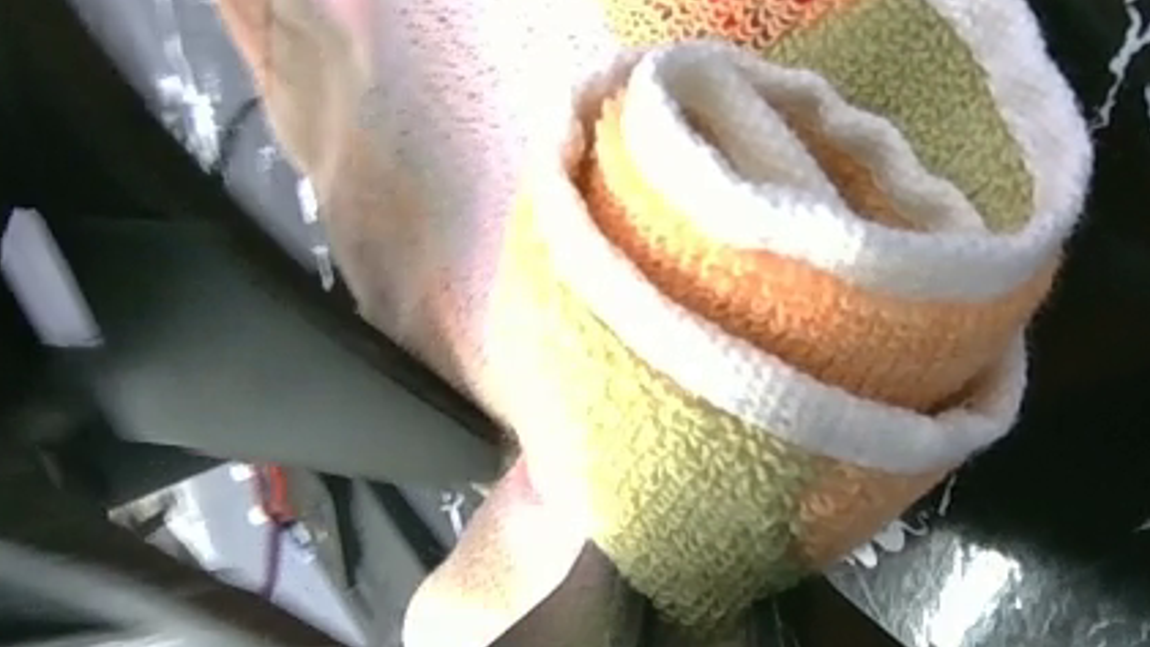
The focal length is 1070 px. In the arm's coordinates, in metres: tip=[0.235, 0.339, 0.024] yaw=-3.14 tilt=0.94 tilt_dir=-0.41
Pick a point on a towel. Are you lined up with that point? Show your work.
Towel: at (686, 137)
Where the gripper would land, going straight down: (789, 474)
Error right in the image ~ 0.025 m (measured parallel to the ground, though from here the point appears left of the landing spot)
Error up in the image ~ 0.065 m
Image right, in the arm's axes = (cos(yaw), sin(yaw)) = (cos(-3.14), sin(-3.14)) = (-1.000, -0.002)
Image up, in the arm's axes = (-sin(yaw), cos(yaw)) = (0.002, -1.000)
Move = error right * image right + error up * image up = 0.025 * (-1.000, -0.002) + 0.065 * (0.002, -1.000) = (-0.025, -0.065) m
Target = tip + move = (0.235, 0.339) + (-0.025, -0.065) = (0.210, 0.274) m
Length of the move = sqrt((-0.025)**2 + (-0.065)**2) = 0.070 m
Lined up (within 0.02 m)? 0.070 >= 0.02, so no
